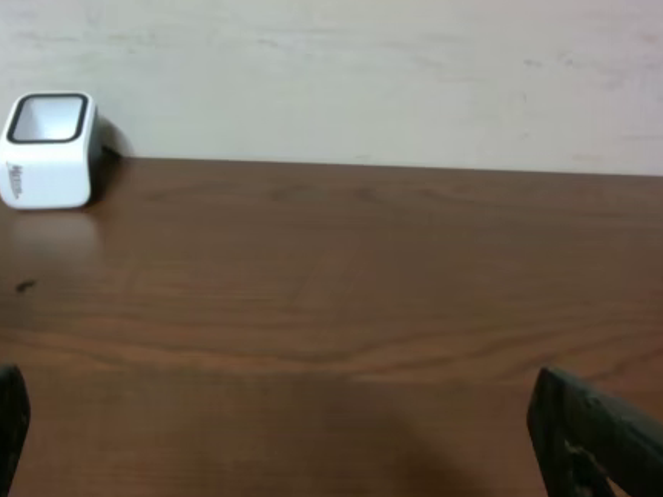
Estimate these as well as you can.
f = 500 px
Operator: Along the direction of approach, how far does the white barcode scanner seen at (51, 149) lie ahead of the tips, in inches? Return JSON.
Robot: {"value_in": 15.3}
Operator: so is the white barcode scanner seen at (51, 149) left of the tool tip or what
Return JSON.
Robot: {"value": true}
